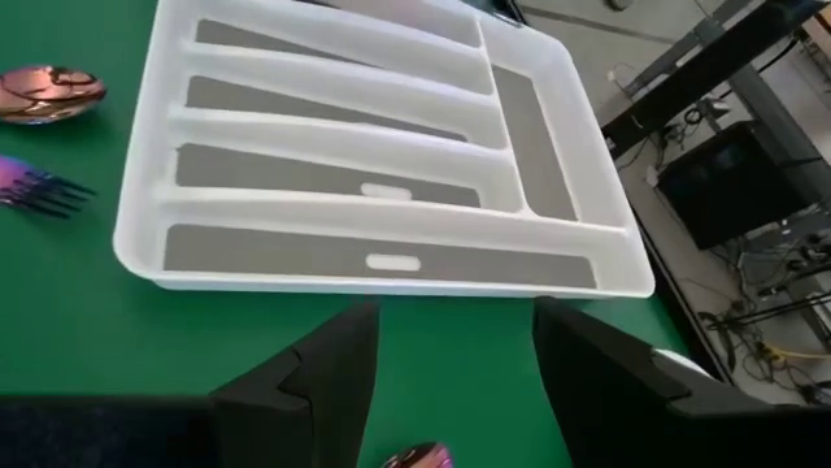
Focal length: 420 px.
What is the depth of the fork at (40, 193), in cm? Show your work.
Physical size ≈ 2.2 cm
Endpoints: (34, 212), (47, 173)
Apparent size = √((47 − 34)² + (212 − 173)²) = 41 px
Distance from the camera = focal length × physical size / apparent size = 420 × 2.2 / 41 = 22.5 cm
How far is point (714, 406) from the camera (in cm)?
5.6
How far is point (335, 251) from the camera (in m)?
0.285
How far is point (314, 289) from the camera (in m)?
0.252
